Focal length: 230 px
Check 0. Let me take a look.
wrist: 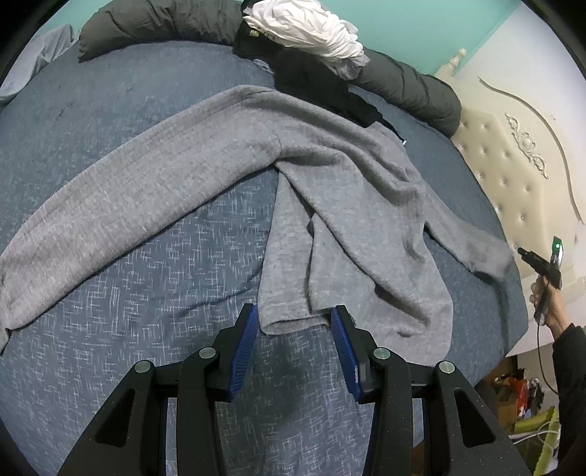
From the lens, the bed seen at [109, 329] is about 159 millimetres away.
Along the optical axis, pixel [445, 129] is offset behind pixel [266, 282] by 610 millimetres.
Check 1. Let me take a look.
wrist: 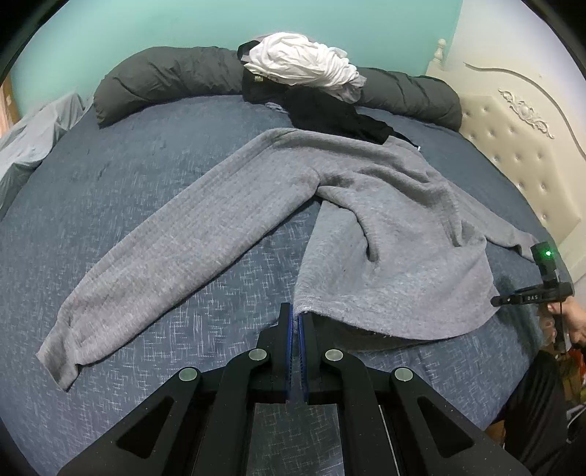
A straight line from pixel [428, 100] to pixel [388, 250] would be 1015 millimetres long.
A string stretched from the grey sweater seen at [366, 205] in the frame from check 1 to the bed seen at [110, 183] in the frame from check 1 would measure 504 millimetres.
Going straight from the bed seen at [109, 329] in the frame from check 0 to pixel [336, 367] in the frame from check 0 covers 256 millimetres.
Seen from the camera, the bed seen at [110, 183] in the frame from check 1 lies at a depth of 339 millimetres.
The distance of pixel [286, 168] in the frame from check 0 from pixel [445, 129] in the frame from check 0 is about 1099 millimetres.
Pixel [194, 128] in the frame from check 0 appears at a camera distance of 286 millimetres.
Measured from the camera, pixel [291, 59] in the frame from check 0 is 465 millimetres away.
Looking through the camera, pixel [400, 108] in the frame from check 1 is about 822 millimetres away.
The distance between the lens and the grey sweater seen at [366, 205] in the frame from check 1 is 353 millimetres.
